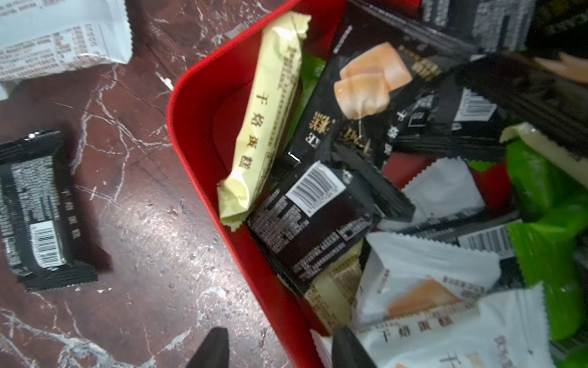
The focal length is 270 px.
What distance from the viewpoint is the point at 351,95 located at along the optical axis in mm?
114

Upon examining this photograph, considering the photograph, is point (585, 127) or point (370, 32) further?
point (370, 32)

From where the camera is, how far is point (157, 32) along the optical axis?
0.498 feet

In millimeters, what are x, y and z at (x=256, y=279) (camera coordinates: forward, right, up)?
(114, -17, -38)

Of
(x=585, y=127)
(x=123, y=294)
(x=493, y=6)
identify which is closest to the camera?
(x=585, y=127)

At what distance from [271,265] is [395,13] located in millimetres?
123

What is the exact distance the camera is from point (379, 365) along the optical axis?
0.363ft

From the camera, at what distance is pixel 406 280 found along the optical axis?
4.58 inches

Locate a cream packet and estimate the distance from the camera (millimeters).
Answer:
(263,117), 103 millimeters

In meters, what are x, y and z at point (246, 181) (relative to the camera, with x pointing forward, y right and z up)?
(0.106, -0.019, 0.001)

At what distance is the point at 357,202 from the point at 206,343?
0.068 meters

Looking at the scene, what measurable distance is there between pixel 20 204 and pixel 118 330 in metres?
0.093

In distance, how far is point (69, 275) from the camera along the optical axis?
0.510ft

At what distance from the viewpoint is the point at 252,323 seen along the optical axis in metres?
0.168

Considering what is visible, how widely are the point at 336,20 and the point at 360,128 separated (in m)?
0.057

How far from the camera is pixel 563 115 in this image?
93 millimetres

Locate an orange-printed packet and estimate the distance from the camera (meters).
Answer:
(455, 366), 0.108 meters

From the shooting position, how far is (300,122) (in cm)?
12.4

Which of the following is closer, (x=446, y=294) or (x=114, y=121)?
(x=446, y=294)
